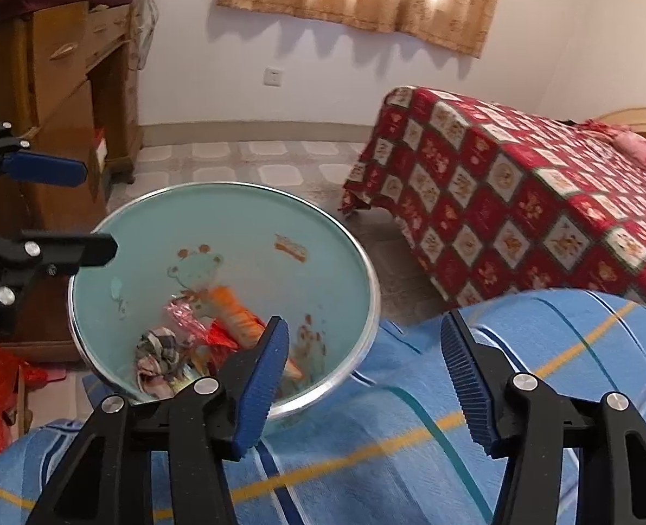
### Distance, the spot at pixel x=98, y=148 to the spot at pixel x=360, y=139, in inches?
~56.8 inches

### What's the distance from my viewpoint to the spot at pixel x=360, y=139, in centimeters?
The spot at pixel x=360, y=139 sits about 187.5 centimeters away.

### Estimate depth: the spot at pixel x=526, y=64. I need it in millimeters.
Somewhere near 1783 millimeters.

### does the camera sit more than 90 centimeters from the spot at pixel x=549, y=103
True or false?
true

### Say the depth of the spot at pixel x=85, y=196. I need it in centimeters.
Its depth is about 60.6 centimeters.

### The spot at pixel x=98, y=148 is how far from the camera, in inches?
About 33.9 inches.

